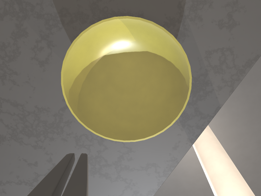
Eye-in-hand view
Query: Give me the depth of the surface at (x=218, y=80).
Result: Approximately 0.371 m.
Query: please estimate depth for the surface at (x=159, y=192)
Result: Approximately 1.456 m.
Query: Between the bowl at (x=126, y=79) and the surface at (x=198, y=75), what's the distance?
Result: Approximately 0.126 m.
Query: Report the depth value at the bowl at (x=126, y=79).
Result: Approximately 0.371 m.
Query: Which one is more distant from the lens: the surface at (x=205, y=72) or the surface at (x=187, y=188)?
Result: The surface at (x=187, y=188).
